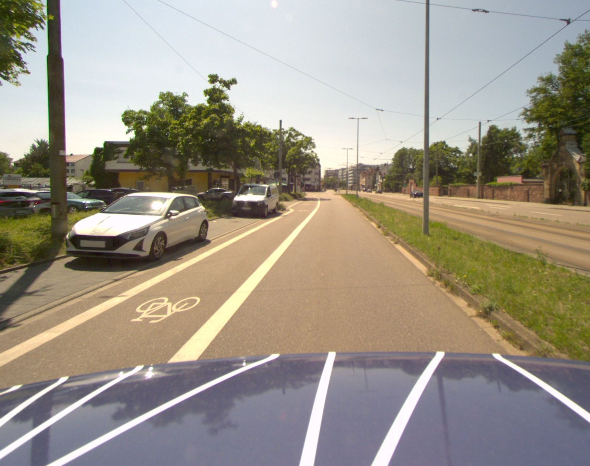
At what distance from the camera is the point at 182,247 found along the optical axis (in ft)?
32.3

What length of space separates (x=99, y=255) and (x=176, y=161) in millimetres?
22036

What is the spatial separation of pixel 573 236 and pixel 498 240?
338cm

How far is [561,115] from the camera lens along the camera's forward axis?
79.6 feet

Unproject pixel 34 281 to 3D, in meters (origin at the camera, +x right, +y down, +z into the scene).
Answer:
(-4.59, 0.81, 6.51)

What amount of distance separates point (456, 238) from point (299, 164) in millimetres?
41769

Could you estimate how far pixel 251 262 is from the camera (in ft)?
25.8

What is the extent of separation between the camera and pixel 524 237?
10013 millimetres

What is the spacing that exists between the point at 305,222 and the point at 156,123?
16.3 m

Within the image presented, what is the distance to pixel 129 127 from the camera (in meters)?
26.2

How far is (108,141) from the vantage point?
40.3 meters

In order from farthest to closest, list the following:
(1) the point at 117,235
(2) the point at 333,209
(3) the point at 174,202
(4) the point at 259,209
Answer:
(2) the point at 333,209 → (4) the point at 259,209 → (3) the point at 174,202 → (1) the point at 117,235

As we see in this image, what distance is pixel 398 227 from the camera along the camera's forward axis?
10922mm

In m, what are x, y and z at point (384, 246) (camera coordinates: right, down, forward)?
(2.47, 0.34, 8.60)

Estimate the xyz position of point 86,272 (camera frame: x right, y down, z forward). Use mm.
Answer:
(-4160, 738, 7215)

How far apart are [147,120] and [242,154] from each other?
28.8ft

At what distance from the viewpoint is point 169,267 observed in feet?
25.4

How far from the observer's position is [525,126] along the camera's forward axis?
2612cm

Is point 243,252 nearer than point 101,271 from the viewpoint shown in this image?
No

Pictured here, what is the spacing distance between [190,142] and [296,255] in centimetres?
1642

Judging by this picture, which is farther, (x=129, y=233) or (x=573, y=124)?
(x=573, y=124)

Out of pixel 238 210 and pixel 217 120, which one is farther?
pixel 217 120

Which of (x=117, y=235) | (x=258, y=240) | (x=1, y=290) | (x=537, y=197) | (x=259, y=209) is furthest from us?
(x=537, y=197)
